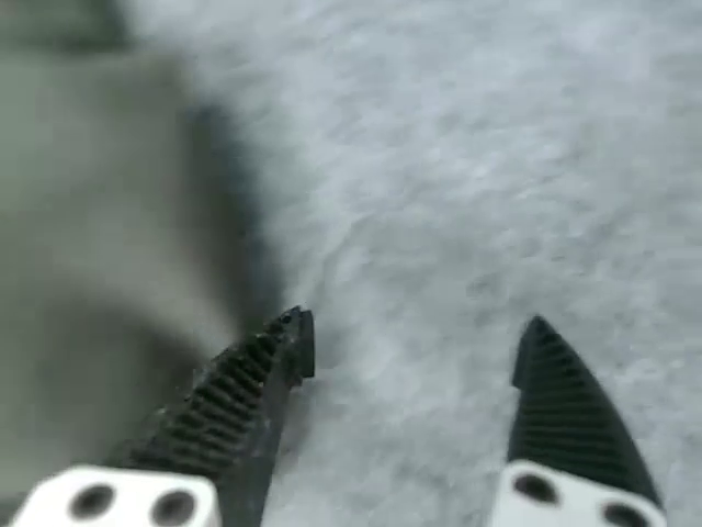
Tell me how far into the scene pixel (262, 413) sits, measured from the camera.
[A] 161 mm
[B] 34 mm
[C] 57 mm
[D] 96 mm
D
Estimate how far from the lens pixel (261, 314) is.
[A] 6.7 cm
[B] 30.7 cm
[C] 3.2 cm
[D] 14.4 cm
D
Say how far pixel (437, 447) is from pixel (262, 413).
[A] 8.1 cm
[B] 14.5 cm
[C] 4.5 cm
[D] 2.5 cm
A
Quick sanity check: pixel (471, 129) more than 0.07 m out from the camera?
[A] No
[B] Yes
B
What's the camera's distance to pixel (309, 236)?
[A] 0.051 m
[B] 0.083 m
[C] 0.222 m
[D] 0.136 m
D
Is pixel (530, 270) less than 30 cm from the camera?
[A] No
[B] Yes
B
